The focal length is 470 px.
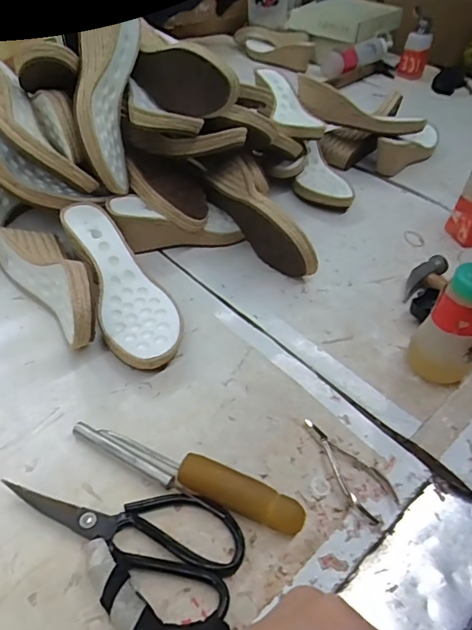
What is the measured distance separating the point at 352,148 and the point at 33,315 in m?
0.61

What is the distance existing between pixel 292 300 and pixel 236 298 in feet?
0.23

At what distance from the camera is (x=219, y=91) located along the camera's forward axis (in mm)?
566

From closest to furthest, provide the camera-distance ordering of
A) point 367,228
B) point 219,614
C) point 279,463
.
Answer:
point 219,614
point 279,463
point 367,228

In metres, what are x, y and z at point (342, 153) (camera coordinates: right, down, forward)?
(0.189, -0.288, 0.837)

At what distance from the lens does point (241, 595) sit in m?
0.34

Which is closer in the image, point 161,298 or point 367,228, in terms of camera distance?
point 161,298

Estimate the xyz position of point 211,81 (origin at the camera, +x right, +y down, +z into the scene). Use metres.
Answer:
(-0.030, -0.283, 0.567)

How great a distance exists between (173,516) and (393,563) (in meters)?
0.18

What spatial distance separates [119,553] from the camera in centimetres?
34.3

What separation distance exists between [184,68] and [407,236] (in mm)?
392

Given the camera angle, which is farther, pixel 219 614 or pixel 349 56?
pixel 349 56

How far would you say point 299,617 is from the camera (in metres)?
0.15

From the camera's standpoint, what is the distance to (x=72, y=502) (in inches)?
14.87

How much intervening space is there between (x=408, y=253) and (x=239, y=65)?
38.01 inches

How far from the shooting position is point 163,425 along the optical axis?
437 mm

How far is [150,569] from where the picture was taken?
34.6 cm

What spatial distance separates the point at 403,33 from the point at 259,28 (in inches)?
15.91

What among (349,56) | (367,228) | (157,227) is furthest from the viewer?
(349,56)

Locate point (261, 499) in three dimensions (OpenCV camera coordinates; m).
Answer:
(0.020, 0.144, 0.370)

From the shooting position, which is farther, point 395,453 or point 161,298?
point 161,298

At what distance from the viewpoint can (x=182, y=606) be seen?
332mm

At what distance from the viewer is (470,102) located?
113.0 centimetres
